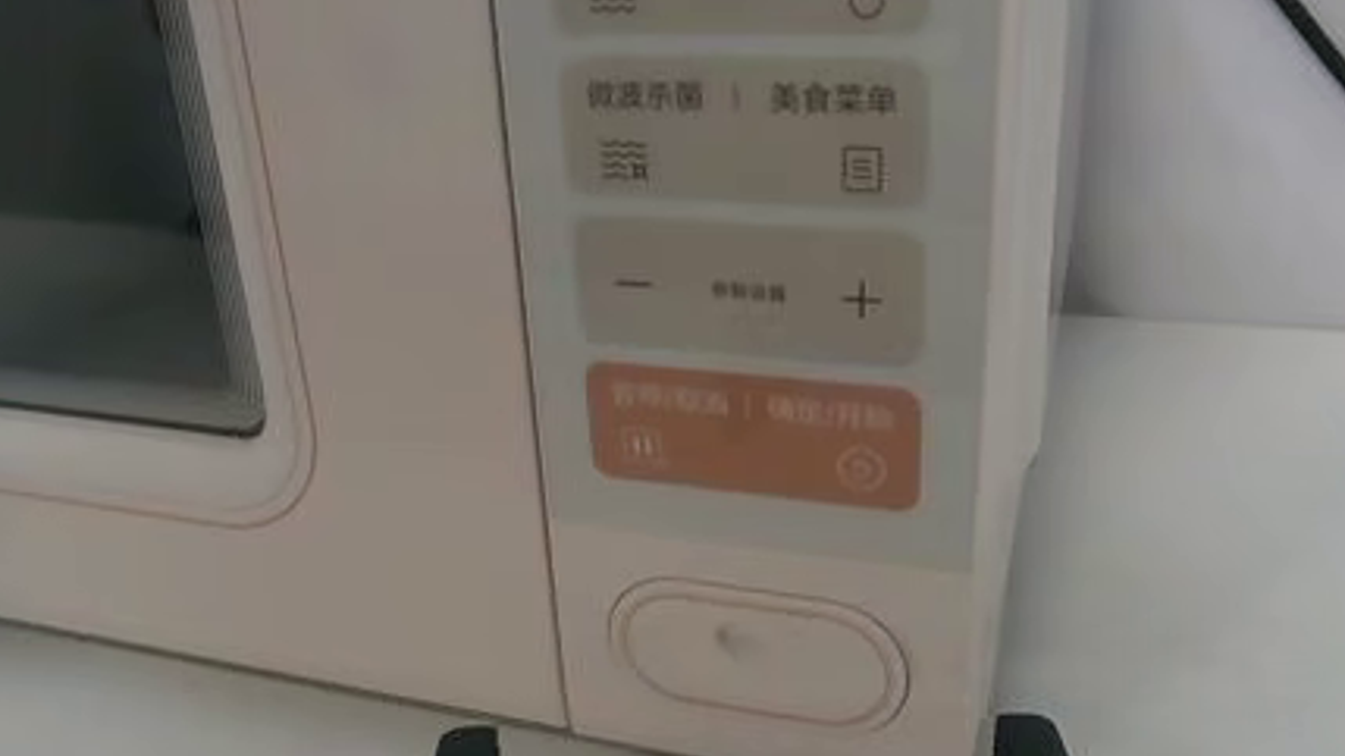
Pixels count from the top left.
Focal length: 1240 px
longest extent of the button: 6 centimetres
